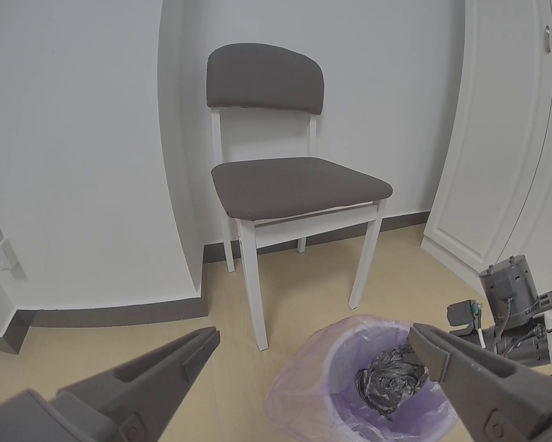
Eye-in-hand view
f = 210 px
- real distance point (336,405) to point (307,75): 82 centimeters.
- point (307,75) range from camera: 59 centimeters.
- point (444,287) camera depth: 67 centimeters.
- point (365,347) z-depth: 31 centimeters.
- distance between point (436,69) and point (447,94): 16 centimeters.
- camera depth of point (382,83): 71 centimeters.
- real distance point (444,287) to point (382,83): 92 centimeters.
